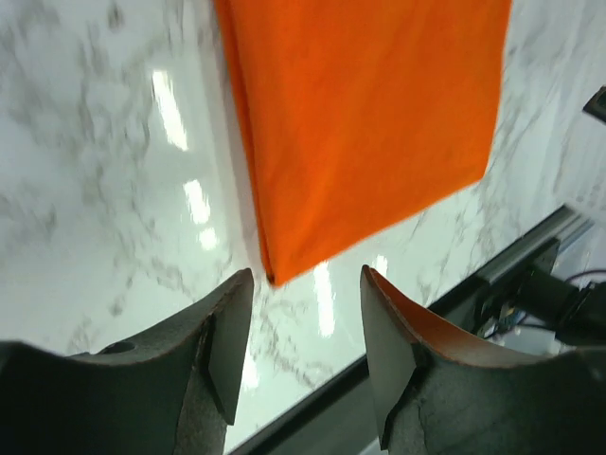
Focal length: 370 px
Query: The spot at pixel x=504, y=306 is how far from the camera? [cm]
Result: That's 49.0 centimetres.
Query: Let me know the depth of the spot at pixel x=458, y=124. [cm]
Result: 26.9 centimetres from the camera.
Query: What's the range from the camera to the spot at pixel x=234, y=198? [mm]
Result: Somewhere near 198 millimetres.
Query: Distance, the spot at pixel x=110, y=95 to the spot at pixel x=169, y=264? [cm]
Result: That's roughly 8.4 centimetres.
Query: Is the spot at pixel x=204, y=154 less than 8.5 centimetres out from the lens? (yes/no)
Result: no
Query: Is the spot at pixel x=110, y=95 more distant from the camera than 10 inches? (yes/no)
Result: no
